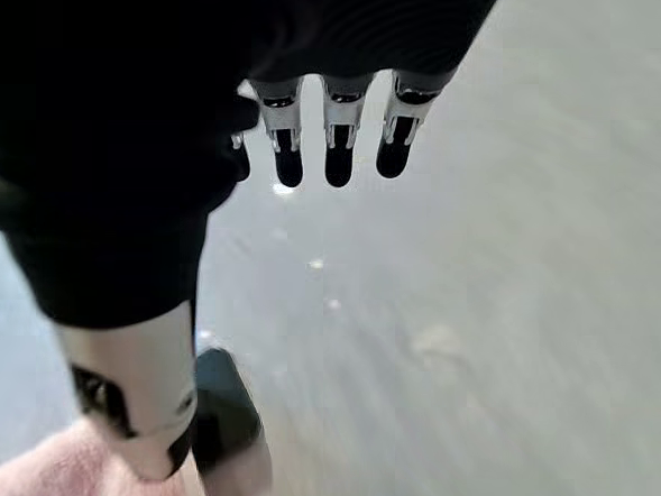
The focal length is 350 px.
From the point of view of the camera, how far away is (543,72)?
15.99 inches

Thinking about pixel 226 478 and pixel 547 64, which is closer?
pixel 226 478

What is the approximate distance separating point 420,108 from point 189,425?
155mm

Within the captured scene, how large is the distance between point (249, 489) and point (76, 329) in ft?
0.519

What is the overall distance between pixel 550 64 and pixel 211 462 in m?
0.490

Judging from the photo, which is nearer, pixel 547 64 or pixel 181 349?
pixel 181 349

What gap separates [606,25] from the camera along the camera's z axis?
422 millimetres

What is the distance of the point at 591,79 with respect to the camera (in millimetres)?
389

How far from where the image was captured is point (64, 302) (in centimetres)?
7.1

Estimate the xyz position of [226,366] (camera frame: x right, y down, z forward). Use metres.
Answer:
(-0.066, 0.075, 0.217)

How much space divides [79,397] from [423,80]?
0.136 metres

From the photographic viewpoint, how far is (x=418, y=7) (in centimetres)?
7.5

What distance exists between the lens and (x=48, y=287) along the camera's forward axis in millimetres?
66

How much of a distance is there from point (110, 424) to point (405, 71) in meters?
0.134

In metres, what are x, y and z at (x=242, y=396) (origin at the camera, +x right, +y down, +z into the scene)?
(-0.050, 0.085, 0.197)

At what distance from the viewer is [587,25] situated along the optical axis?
42.8 centimetres

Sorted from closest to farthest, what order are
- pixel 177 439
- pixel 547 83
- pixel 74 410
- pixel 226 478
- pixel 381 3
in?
pixel 381 3 < pixel 177 439 < pixel 226 478 < pixel 74 410 < pixel 547 83

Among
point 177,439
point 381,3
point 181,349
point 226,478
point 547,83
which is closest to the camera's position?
point 381,3

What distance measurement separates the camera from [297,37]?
71 mm

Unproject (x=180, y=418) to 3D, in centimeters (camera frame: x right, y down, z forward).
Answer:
(-5.1, 5.7, 11.4)

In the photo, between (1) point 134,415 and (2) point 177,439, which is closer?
(1) point 134,415

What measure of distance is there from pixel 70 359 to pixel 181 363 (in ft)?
0.091

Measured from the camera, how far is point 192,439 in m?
0.143
